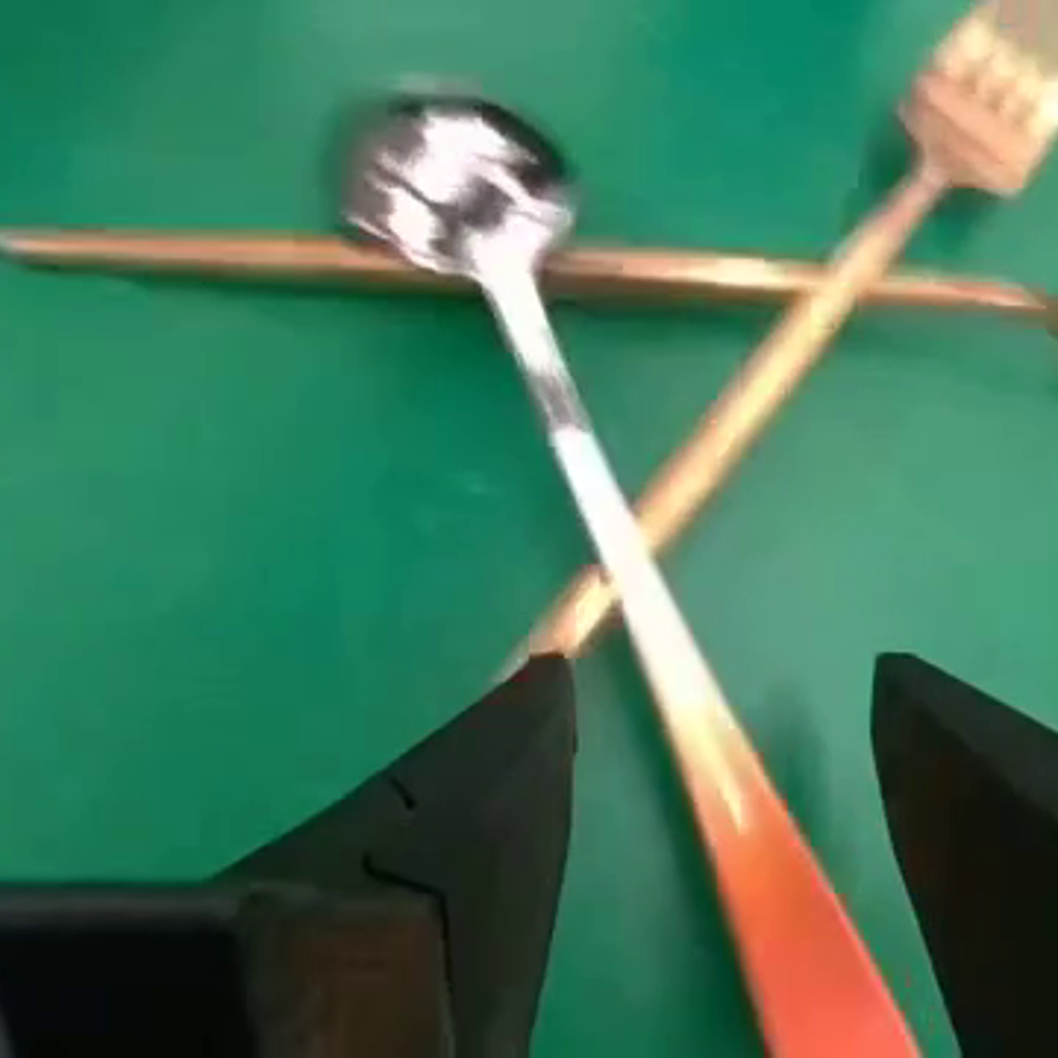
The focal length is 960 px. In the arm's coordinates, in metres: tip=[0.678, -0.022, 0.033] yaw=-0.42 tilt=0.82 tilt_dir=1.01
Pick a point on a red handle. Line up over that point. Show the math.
Red handle: at (789, 909)
Spot straight below the gripper: (730, 694)
Gap right in the picture ~ 0.006 m
Gap up in the picture ~ -0.023 m
Picture right, in the arm's axes = (cos(yaw), sin(yaw)) = (cos(-0.42), sin(-0.42)) = (0.913, -0.408)
Picture up, in the arm's axes = (-sin(yaw), cos(yaw)) = (0.408, 0.913)
Move = gap right * picture right + gap up * picture up = 0.006 * (0.913, -0.408) + (-0.023) * (0.408, 0.913) = (-0.004, -0.023) m
Goal = tip + move = (0.678, -0.022) + (-0.004, -0.023) = (0.674, -0.045) m
Length of the move = sqrt((-0.004)**2 + (-0.023)**2) = 0.023 m
Already lined up (within 0.02 m)? 0.023 >= 0.02, so no
